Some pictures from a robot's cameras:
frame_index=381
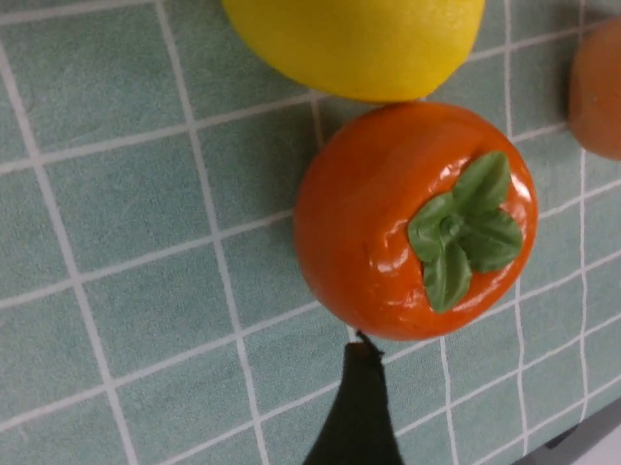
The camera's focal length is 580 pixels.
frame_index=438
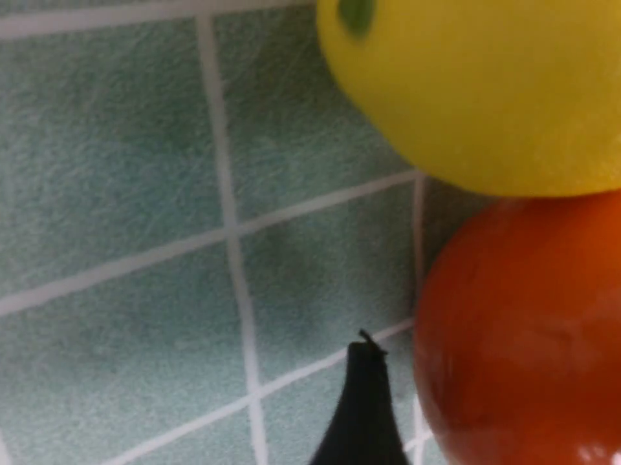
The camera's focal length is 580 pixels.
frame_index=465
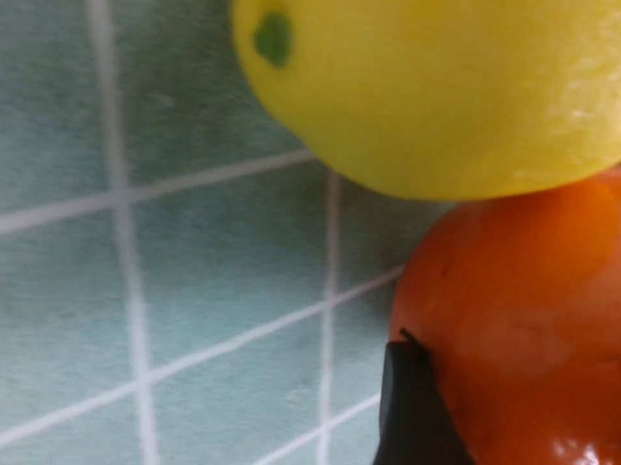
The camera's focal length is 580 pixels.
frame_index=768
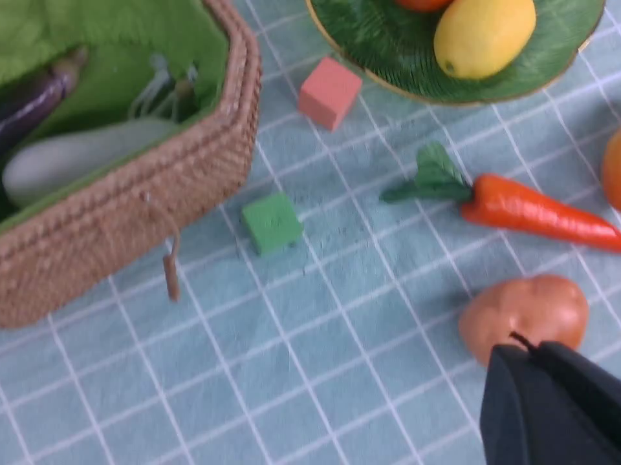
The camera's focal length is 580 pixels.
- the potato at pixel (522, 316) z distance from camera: 390 mm
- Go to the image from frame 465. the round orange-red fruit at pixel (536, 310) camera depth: 94 mm
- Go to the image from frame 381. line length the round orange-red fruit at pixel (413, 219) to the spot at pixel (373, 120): 36 mm
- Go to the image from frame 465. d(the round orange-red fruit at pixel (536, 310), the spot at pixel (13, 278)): 84 mm
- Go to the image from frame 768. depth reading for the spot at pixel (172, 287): 424 mm
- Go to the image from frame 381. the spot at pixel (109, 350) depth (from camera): 193 mm
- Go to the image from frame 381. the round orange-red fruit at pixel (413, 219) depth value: 170 mm
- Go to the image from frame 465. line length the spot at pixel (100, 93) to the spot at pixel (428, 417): 71 mm
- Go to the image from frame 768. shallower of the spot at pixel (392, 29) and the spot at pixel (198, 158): the spot at pixel (198, 158)
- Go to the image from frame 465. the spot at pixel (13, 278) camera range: 93 mm
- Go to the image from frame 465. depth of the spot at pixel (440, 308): 105 mm
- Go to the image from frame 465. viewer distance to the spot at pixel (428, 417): 86 mm
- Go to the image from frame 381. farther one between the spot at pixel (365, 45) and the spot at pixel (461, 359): the spot at pixel (461, 359)
